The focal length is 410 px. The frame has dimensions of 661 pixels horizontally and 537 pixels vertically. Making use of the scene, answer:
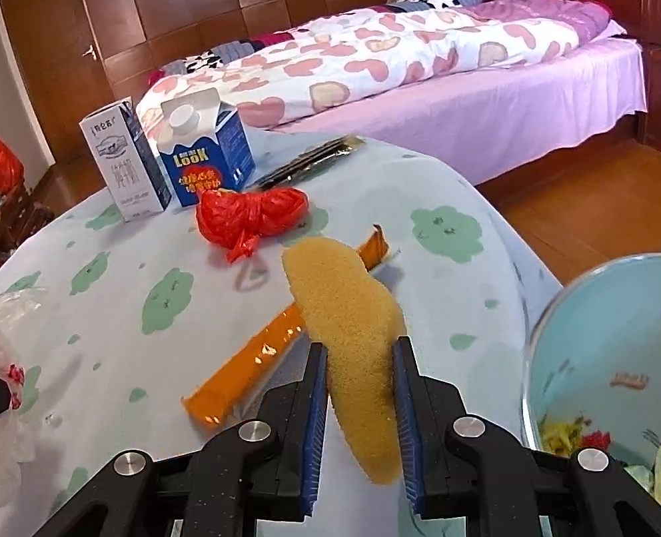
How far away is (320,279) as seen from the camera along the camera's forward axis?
0.133 metres

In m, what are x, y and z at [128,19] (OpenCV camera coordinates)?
(-1.628, -1.919, 2.517)

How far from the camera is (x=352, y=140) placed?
0.389 m

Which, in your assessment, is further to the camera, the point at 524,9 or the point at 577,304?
the point at 524,9

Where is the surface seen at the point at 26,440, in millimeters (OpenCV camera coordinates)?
(-207, 119, 205)

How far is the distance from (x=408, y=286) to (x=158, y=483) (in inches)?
7.44

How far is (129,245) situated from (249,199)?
0.156 meters

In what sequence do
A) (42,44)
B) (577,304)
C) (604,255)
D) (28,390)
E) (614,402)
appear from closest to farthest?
(577,304)
(28,390)
(614,402)
(604,255)
(42,44)

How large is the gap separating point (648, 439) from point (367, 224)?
332 millimetres

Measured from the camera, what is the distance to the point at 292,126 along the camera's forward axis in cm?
98.2

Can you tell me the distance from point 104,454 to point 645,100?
2.031 metres

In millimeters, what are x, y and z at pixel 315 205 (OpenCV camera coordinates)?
(-13, -52, 340)

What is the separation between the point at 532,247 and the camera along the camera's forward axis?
112.0cm

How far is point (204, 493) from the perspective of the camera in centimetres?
6.2

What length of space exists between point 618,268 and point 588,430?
0.190 meters

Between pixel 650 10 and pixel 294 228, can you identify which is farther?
pixel 650 10

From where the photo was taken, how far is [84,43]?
8.938 ft

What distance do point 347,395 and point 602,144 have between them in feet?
5.675

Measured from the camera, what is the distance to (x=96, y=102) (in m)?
3.070

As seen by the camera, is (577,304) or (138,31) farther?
(138,31)

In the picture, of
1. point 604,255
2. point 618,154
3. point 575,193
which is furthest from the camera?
point 618,154

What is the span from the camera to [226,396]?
7.20 inches

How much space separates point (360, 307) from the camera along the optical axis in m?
0.123
